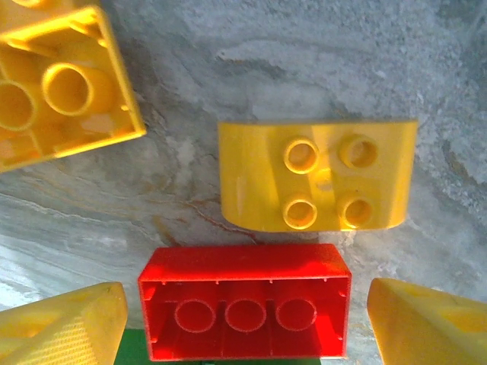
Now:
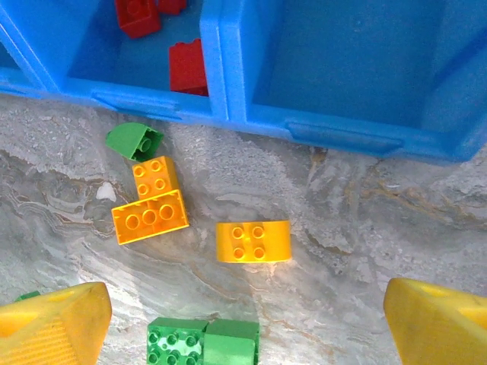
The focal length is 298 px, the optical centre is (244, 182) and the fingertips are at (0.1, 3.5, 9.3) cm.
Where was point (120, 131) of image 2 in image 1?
out of view
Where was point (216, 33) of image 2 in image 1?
out of view
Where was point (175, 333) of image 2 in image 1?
out of view
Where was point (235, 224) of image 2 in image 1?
[285, 131]
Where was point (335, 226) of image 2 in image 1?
out of view
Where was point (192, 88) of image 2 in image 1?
out of view
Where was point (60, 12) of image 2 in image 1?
out of view
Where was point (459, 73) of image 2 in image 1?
out of view
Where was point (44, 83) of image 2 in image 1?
out of view
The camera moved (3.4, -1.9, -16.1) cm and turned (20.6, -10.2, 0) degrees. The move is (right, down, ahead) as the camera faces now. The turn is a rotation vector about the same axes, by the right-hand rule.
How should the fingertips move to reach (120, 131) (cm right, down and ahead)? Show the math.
In image 1: out of view, so can't triangulate
Estimated depth ≈ 24.9 cm
Right of the camera = (x - centre x) × depth / focal length = (120 - 244) × 24.9 / 298 = -10.4 cm
Down from the camera = (y - centre y) × depth / focal length = (131 - 182) × 24.9 / 298 = -4.3 cm
Offset = (right, down, depth) - fingertips = (-10.4, -4.3, 24.9) - (0.1, 3.5, 9.3) = (-10.5, -7.8, 15.6) cm
Is that point where the fingertips would close? no
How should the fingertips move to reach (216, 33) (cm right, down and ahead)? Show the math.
In image 1: out of view, so can't triangulate
Estimated depth ≈ 15.6 cm
Right of the camera = (x - centre x) × depth / focal length = (216 - 244) × 15.6 / 298 = -1.5 cm
Down from the camera = (y - centre y) × depth / focal length = (33 - 182) × 15.6 / 298 = -7.8 cm
Offset = (right, down, depth) - fingertips = (-1.5, -7.8, 15.6) - (0.1, 3.5, 9.3) = (-1.6, -11.3, 6.3) cm
Is that point where the fingertips would close? no
